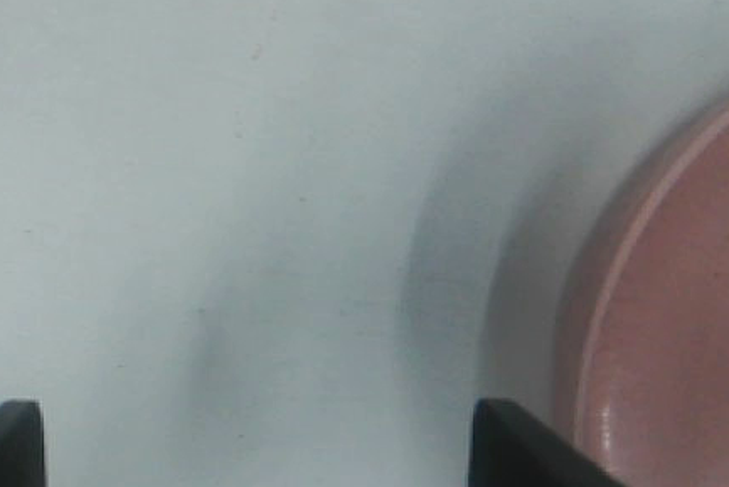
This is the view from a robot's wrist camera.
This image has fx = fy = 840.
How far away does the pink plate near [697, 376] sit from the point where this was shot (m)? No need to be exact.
0.24 m

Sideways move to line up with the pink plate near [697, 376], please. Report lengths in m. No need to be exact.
0.13 m to the right

